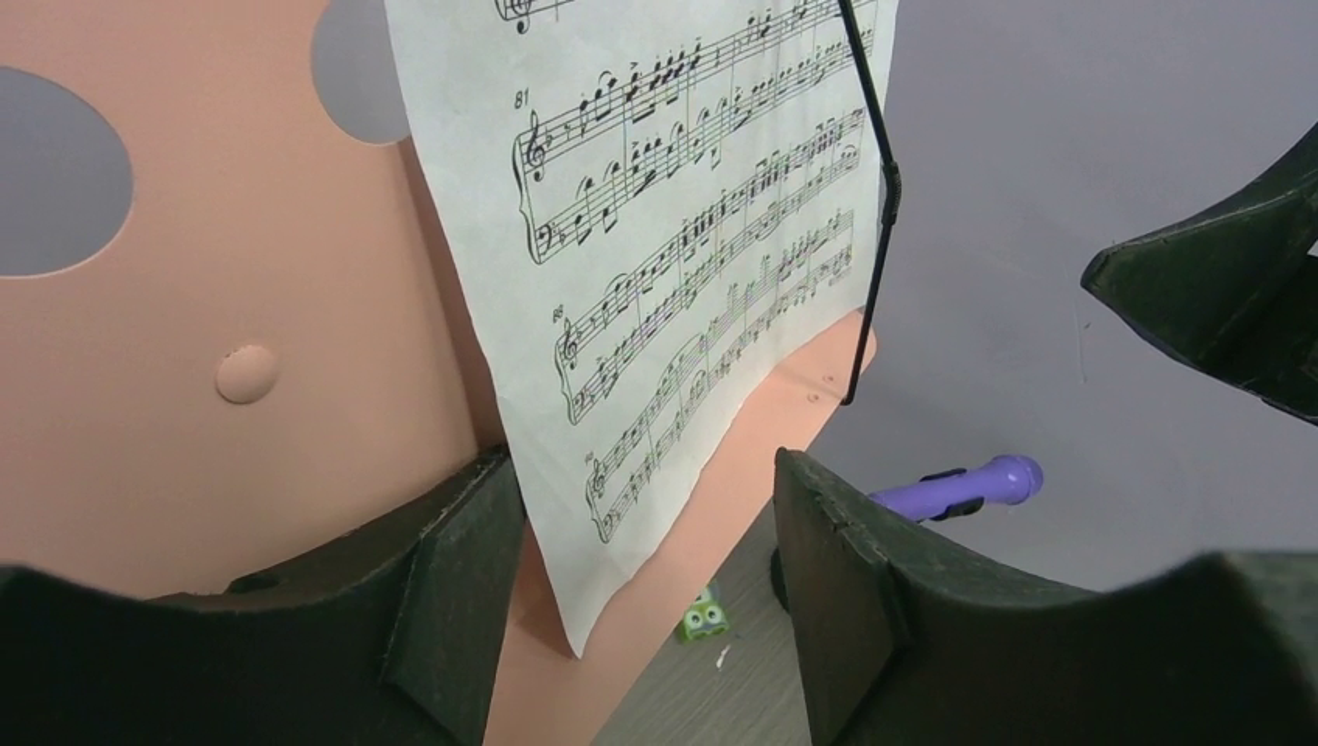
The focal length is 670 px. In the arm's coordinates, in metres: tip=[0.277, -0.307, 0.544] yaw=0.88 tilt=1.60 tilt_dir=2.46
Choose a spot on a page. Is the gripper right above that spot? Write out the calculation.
Page: pixel (642, 132)
Where the gripper would land: (609, 520)
Error right in the image ≈ -0.018 m (measured in the arm's xy plane; from this camera angle, the point appears right of the landing spot)
Error up in the image ≈ 0.049 m
Image right, in the arm's axes = (cos(yaw), sin(yaw)) = (cos(0.88), sin(0.88)) = (0.637, 0.771)
Image up, in the arm's axes = (-sin(yaw), cos(yaw)) = (-0.771, 0.637)
Move = error right · image right + error up · image up = -0.018 · (0.637, 0.771) + 0.049 · (-0.771, 0.637) = (-0.049, 0.017) m
New position = tip + move = (0.277, -0.307) + (-0.049, 0.017) = (0.228, -0.290) m
Distance to move = √((-0.049)² + 0.017²) = 0.052 m
Lined up (within 0.02 m)? 0.052 ≥ 0.02, so no
